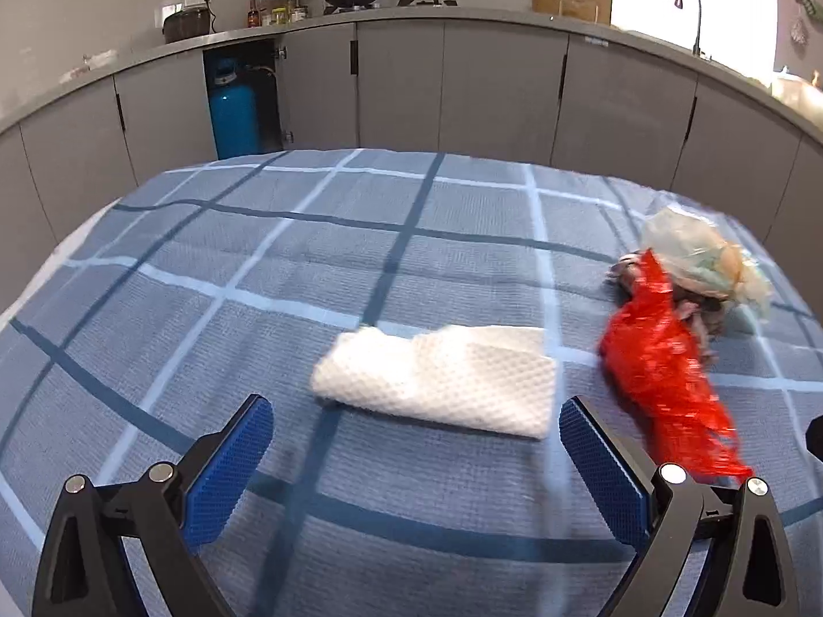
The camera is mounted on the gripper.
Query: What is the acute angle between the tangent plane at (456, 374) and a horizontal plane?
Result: 12°.
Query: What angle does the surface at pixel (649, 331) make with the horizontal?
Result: 33°.
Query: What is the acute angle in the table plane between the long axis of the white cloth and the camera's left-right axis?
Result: 11°.
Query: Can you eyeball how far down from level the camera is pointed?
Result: 44°.
